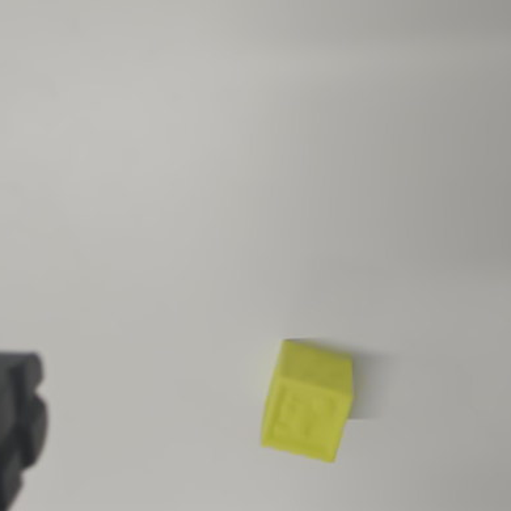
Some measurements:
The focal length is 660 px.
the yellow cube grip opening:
5.8 cm
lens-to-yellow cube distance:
45.6 cm
